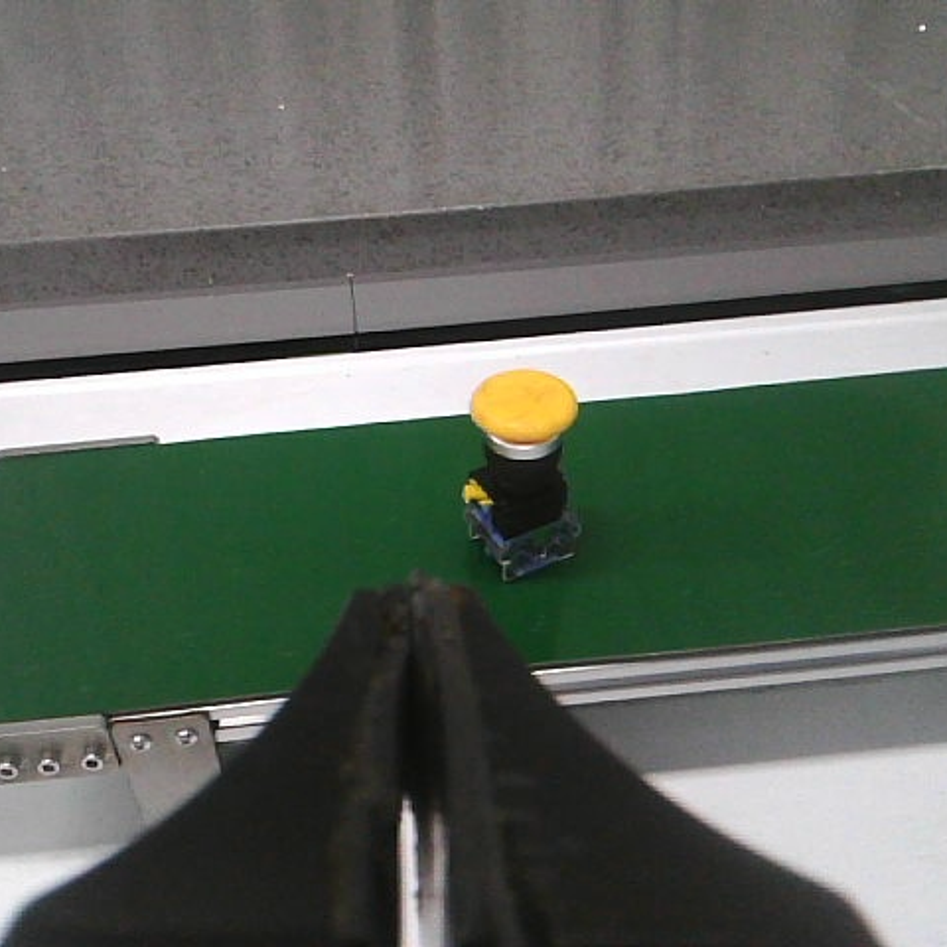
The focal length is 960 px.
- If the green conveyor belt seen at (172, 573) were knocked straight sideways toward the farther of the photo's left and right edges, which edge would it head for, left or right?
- Right
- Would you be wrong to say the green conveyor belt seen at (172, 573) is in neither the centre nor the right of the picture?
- No
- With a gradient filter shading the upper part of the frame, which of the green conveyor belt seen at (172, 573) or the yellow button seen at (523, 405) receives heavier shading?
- The yellow button
